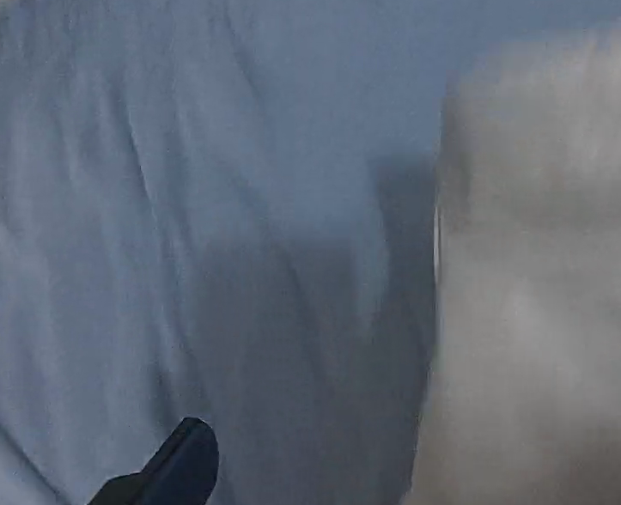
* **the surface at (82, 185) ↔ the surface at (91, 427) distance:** 206 mm
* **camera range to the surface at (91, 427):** 259 mm
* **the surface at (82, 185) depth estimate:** 393 mm
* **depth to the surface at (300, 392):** 260 mm
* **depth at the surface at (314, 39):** 489 mm
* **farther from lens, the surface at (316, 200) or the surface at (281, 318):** the surface at (316, 200)
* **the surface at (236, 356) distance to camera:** 277 mm
